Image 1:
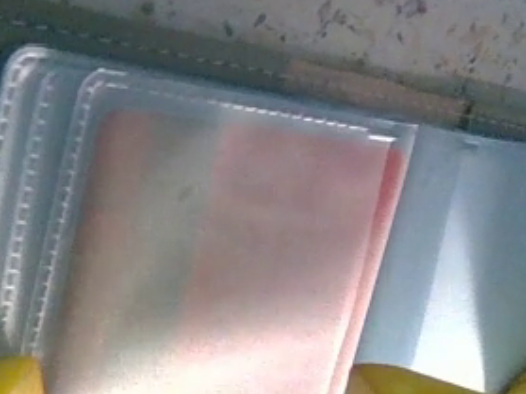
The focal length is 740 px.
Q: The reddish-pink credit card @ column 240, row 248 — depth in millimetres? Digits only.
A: 109
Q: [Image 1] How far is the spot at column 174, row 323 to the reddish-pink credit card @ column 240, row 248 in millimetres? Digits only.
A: 14
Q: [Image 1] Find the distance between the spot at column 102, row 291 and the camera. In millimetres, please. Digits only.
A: 98
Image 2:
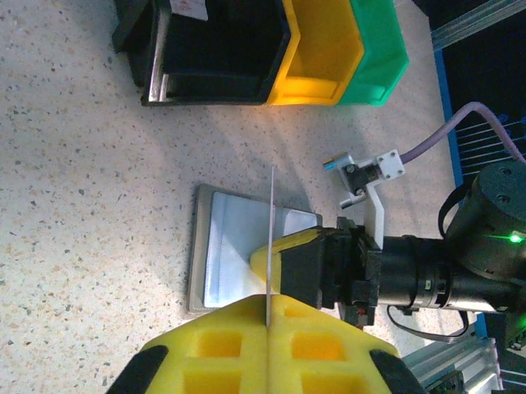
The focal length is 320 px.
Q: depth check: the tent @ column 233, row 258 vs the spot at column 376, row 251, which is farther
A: tent @ column 233, row 258
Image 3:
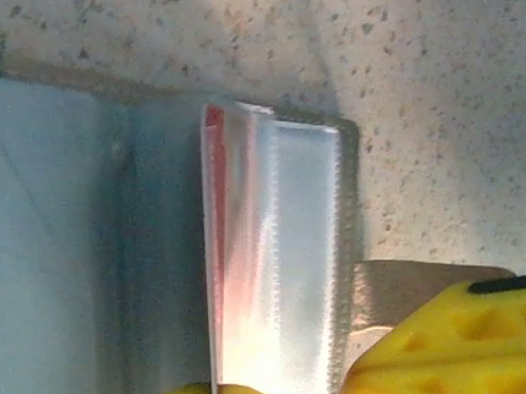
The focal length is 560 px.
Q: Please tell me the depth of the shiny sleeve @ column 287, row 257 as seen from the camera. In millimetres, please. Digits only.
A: 139
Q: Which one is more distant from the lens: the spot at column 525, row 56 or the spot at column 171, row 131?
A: spot at column 525, row 56
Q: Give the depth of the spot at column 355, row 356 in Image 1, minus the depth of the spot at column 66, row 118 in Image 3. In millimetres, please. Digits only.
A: 32
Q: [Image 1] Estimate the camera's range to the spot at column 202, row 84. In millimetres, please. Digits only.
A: 99
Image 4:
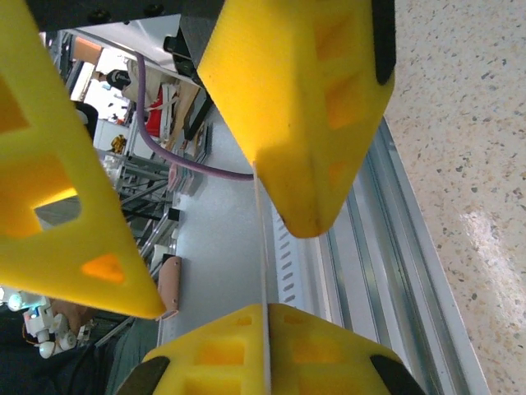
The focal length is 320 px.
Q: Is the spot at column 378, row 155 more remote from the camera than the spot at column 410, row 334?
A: Yep.
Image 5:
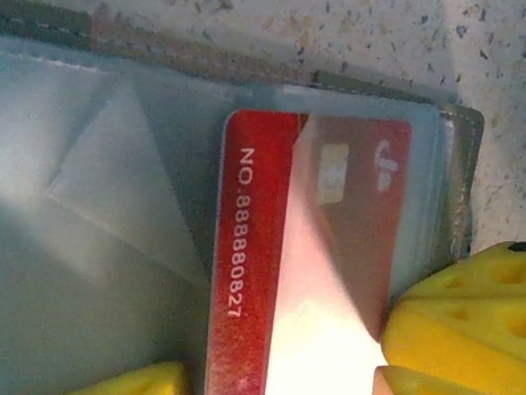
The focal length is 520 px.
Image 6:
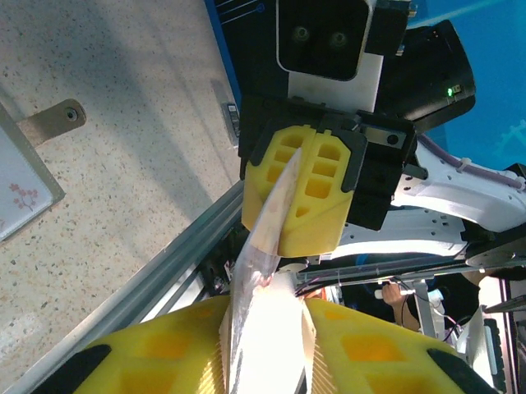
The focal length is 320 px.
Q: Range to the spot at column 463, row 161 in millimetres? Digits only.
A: 342
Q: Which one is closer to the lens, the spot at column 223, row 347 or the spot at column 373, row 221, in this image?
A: spot at column 223, row 347
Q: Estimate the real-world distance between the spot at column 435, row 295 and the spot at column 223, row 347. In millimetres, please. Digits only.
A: 846
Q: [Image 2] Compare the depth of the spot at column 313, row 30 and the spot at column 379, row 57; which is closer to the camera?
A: spot at column 313, row 30
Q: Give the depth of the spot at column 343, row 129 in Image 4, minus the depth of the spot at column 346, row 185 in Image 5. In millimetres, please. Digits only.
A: -32
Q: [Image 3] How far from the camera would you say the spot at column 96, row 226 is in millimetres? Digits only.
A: 104
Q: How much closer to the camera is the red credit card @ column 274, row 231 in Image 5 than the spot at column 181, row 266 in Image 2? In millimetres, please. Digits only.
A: 163
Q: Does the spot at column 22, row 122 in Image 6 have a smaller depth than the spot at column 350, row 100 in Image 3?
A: Nope.
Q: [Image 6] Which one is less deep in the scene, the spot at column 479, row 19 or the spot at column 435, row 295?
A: spot at column 479, row 19
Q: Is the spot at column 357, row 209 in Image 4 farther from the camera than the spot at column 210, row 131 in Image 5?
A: Yep.
